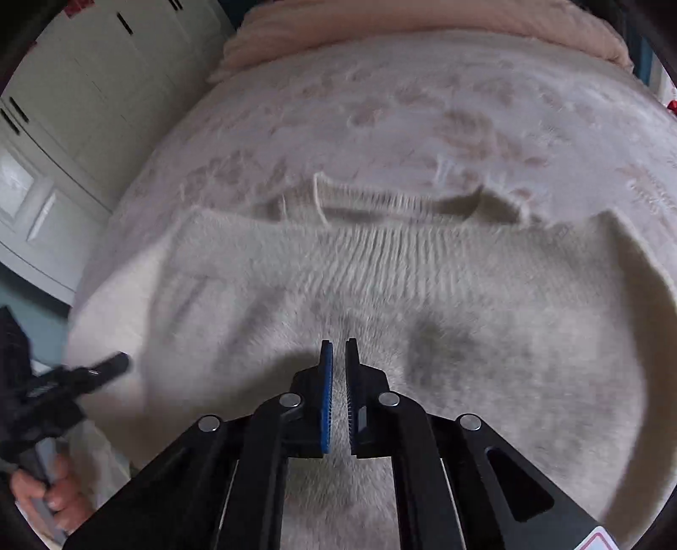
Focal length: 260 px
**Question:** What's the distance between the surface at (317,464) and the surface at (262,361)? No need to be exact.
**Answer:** 3 inches

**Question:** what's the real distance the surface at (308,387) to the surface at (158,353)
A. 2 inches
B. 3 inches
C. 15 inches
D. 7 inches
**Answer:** D

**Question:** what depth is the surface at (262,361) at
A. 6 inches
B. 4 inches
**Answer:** A

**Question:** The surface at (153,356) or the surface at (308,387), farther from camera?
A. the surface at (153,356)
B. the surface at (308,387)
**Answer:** A

